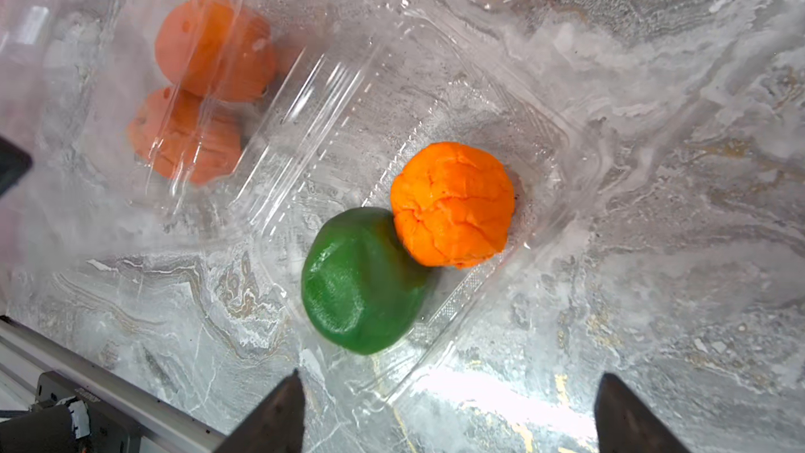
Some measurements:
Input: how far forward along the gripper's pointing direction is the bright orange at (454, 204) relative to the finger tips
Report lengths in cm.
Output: 9.8 cm or so.
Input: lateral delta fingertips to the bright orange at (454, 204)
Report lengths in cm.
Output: Best guess: 0.4 cm to the right.
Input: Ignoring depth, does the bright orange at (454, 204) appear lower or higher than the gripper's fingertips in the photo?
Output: The bright orange at (454, 204) is higher in the photo.
